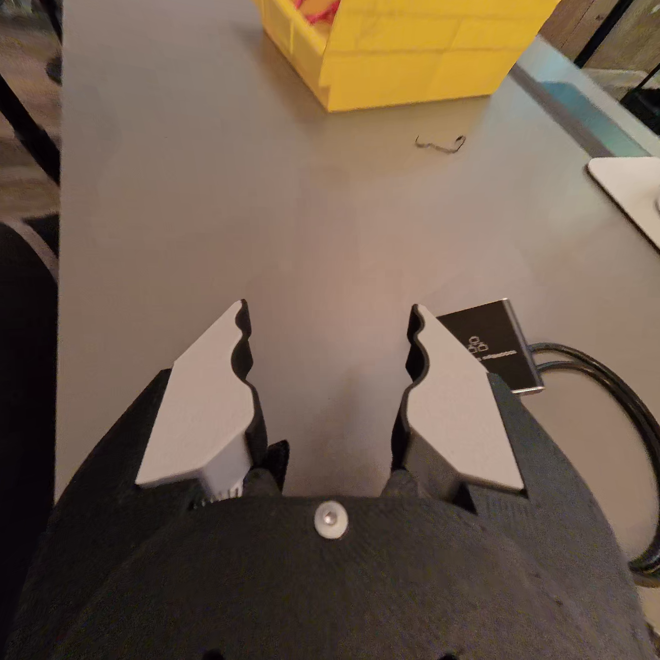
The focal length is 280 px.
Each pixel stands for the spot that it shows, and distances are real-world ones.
Q: Distance between point <386, 469> and point <325, 107> please
No need to be exact. Tell me briefly.
A: Roughly 36 centimetres.
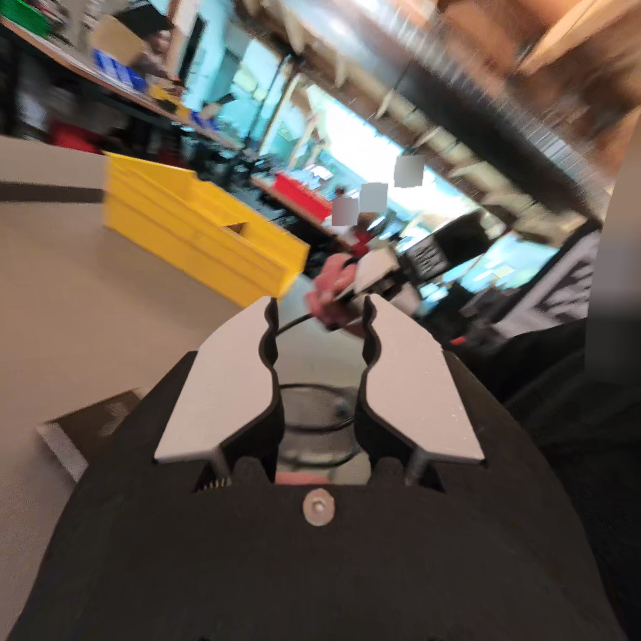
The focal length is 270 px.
Q: Distance between point <110, 234> and point <50, 293> please
No need to be exact. Tell me briefly.
A: Roughly 17 centimetres.
